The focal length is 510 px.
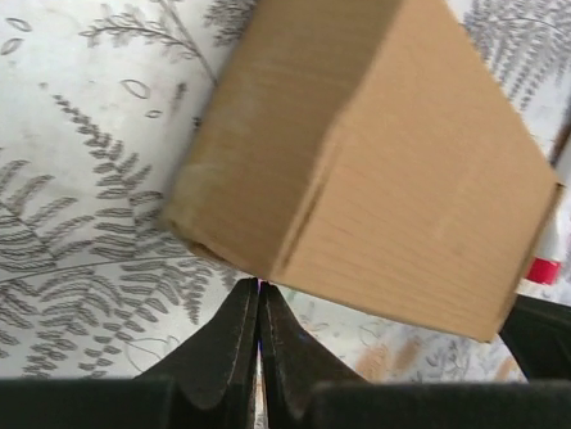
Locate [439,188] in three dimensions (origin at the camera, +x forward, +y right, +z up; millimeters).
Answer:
(170, 51, 9)

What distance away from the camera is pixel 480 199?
0.640 feet

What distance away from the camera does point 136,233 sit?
0.158 metres

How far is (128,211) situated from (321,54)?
0.240 feet

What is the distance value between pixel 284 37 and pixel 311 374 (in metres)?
0.101

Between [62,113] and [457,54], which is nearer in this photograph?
[62,113]

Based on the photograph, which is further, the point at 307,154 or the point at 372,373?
the point at 372,373

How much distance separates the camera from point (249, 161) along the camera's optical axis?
0.139 meters

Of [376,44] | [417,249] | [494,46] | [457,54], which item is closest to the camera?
[376,44]

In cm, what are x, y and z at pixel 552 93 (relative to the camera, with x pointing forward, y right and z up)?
(33.5, 17.3, 7.9)

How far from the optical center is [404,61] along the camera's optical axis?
0.135 m

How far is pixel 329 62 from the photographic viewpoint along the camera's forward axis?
0.438ft

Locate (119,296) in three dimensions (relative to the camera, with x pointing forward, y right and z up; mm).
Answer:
(162, -54, -27)

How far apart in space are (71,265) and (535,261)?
0.347 metres

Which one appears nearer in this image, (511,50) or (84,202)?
(84,202)

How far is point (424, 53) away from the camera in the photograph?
139 millimetres

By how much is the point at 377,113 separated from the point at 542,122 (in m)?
0.256

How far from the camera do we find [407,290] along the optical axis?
0.176 m

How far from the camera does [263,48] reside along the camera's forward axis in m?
0.150

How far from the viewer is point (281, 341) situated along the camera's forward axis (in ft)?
0.310

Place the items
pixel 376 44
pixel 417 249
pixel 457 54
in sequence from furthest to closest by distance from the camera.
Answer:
pixel 417 249 > pixel 457 54 > pixel 376 44

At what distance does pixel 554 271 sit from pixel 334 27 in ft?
1.072

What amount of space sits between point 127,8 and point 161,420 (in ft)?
0.415
